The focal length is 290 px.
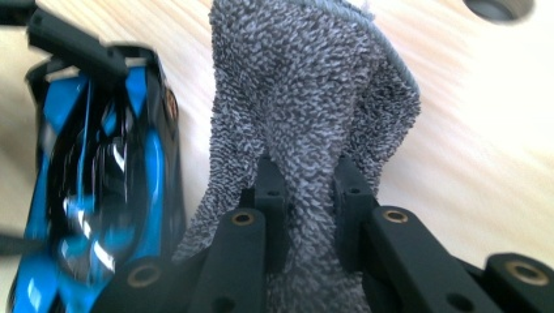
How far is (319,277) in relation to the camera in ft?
0.24

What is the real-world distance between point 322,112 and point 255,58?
26 millimetres

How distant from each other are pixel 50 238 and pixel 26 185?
5.8 cm

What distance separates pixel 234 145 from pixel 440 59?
0.16m

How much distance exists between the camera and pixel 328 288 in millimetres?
74

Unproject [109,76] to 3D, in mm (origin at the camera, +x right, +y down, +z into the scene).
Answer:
(-87, -41, 146)

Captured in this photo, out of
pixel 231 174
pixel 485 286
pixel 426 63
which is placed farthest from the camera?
pixel 426 63

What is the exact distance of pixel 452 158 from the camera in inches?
6.16

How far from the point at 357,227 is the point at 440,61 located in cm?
15.9

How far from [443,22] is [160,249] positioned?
223mm

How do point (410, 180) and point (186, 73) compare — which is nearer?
point (410, 180)

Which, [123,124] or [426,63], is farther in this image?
[426,63]

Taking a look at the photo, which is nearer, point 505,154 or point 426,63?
point 505,154

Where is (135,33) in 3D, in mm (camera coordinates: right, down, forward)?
(-100, -87, 199)

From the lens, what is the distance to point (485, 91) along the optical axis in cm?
17.2

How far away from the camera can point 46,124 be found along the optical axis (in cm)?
14.3

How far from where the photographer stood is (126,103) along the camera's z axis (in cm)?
14.4

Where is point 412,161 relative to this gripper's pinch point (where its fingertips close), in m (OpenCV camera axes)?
(0.066, -0.004, 0.044)

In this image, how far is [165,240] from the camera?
0.408 ft

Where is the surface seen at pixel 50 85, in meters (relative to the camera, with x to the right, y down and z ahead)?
(-0.122, -0.038, 0.152)

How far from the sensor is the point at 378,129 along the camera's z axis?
104 mm

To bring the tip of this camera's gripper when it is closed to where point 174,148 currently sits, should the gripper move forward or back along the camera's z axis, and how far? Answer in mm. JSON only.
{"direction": "forward", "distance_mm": 42}

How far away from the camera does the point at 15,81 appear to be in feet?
0.61

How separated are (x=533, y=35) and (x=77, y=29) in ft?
0.89

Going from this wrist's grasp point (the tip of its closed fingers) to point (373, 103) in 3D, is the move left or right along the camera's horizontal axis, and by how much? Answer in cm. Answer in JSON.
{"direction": "right", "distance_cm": 2.5}

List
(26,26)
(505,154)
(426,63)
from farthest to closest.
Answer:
(426,63) → (505,154) → (26,26)

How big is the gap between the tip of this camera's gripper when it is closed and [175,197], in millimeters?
67
